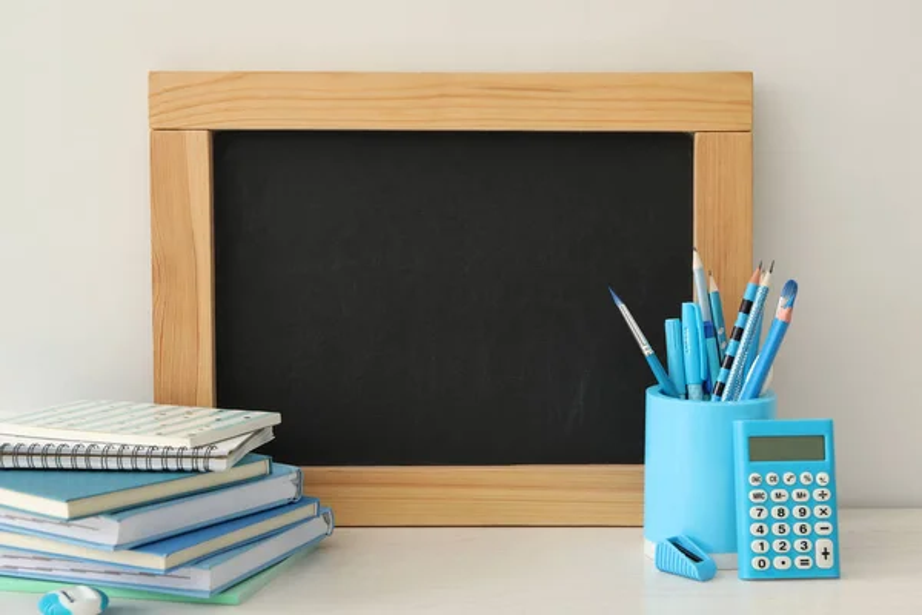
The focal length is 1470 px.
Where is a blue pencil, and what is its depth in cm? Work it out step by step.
Position in the image: (738, 332)
Edges: (715, 400), (759, 263)
Size in pixels = √((759 - 715)² + (400 - 263)²) = 144 px
Real size ≈ 8.6 cm
Depth = focal length × real size / size in pixels = 1470 × 8.6 / 144 = 87.8 cm
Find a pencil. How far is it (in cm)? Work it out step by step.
Position in the image: (706, 323)
Edges: (696, 249), (713, 386)
Size in pixels = √((713 - 696)² + (386 - 249)²) = 138 px
Real size ≈ 8.4 cm
Depth = focal length × real size / size in pixels = 1470 × 8.4 / 138 = 89.5 cm
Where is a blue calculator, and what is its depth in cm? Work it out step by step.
Position in the image: (786, 498)
Edges: (781, 420), (790, 577)
Size in pixels = √((790 - 781)² + (577 - 420)²) = 157 px
Real size ≈ 9.0 cm
Depth = focal length × real size / size in pixels = 1470 × 9.0 / 157 = 84.3 cm
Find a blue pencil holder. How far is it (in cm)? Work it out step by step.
Position in the image: (693, 471)
Edges: (689, 537), (699, 402)
Size in pixels = √((699 - 689)² + (537 - 402)²) = 135 px
Real size ≈ 8.0 cm
Depth = focal length × real size / size in pixels = 1470 × 8.0 / 135 = 87.1 cm
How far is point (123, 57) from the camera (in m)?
0.979
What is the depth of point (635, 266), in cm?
96.5
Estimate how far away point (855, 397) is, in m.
1.000
